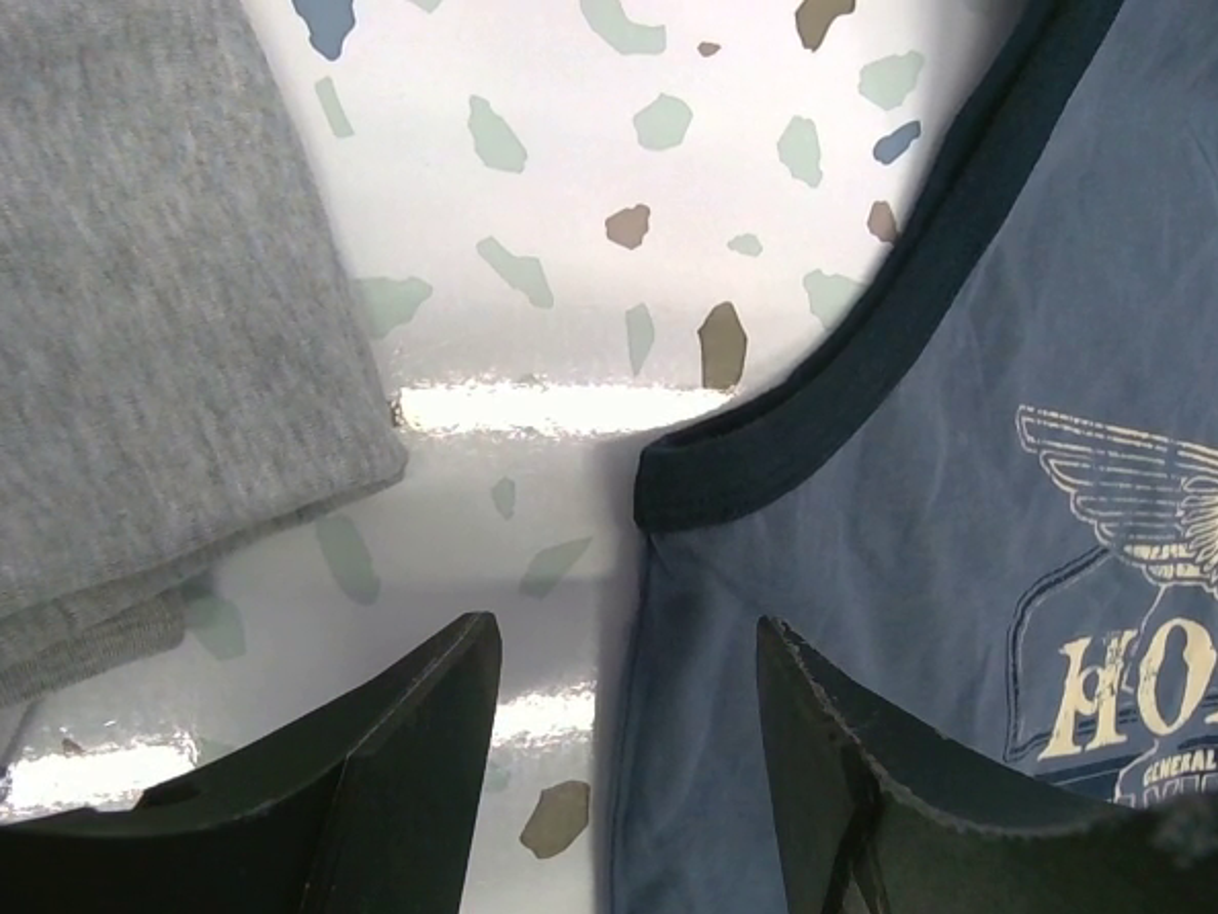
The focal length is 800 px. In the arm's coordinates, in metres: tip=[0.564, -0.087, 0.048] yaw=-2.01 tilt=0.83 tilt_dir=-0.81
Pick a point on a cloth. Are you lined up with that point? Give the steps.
Cloth: pixel (193, 400)
Going straight down, the gripper lands at: (579, 599)
Offset right in the image ≈ -0.069 m
Offset up in the image ≈ 0.041 m
Image right, in the arm's axes = (cos(yaw), sin(yaw)) = (cos(-2.01), sin(-2.01)) = (-0.425, -0.905)
Image up, in the arm's axes = (-sin(yaw), cos(yaw)) = (0.905, -0.425)
Move = offset right * image right + offset up * image up = -0.069 * (-0.425, -0.905) + 0.041 * (0.905, -0.425) = (0.066, 0.045) m
New position = tip + move = (0.564, -0.087) + (0.066, 0.045) = (0.630, -0.042) m
Length of the move = sqrt(0.066^2 + 0.045^2) = 0.080 m
Lined up (within 0.02 m)? 0.080 >= 0.02, so no
